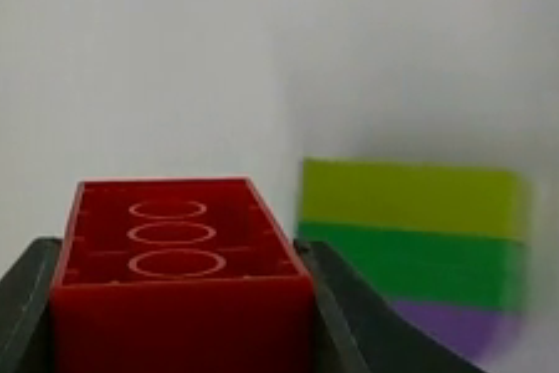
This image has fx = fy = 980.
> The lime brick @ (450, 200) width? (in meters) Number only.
0.019
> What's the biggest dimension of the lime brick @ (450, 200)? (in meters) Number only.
0.064
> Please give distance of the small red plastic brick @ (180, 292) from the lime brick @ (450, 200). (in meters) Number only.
0.176
